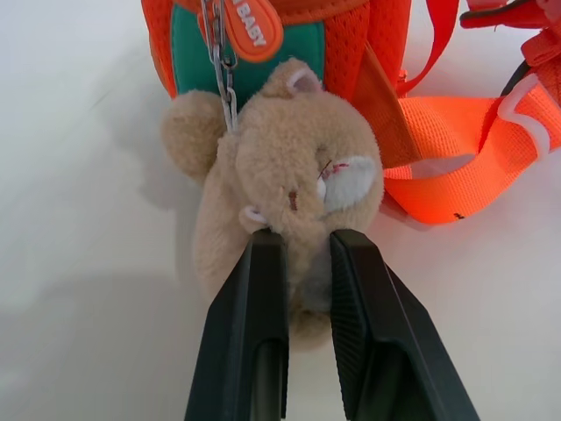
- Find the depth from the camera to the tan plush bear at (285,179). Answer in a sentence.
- Measured from the camera, the tan plush bear at (285,179) is 8.7cm away.
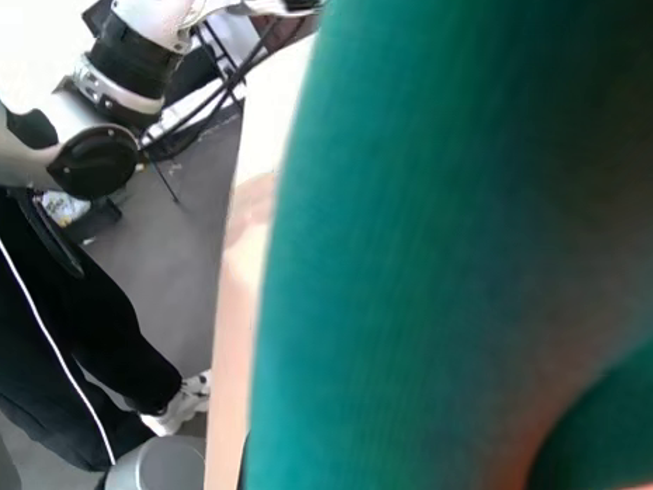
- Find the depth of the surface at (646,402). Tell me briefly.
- Measured from the camera, the surface at (646,402) is 6.1cm away.
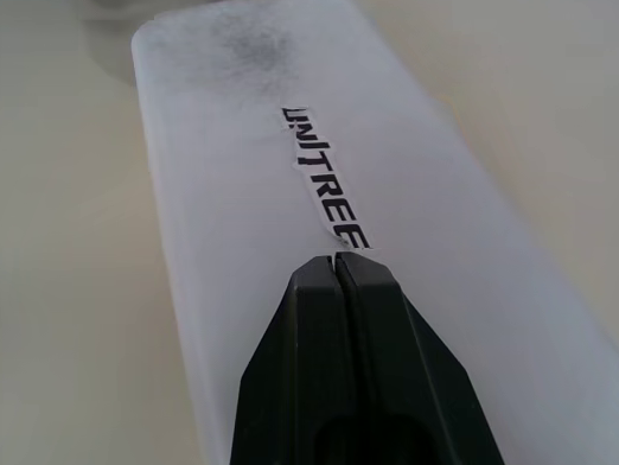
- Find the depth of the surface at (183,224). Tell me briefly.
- Measured from the camera, the surface at (183,224) is 10.8cm away.
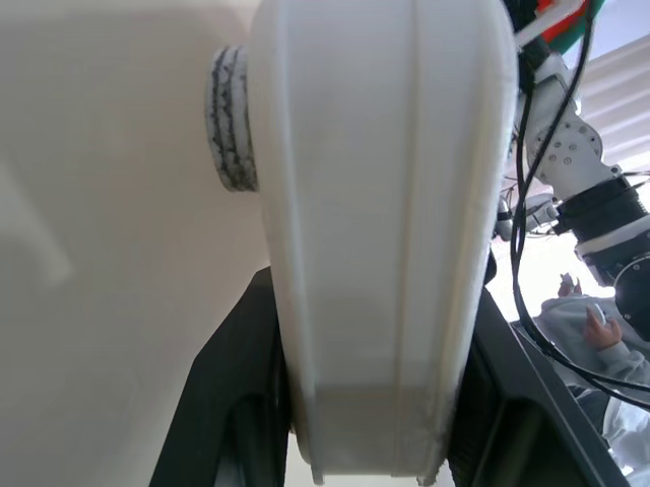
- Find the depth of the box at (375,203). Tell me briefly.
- Measured from the camera, the box at (375,203) is 5.6cm away.
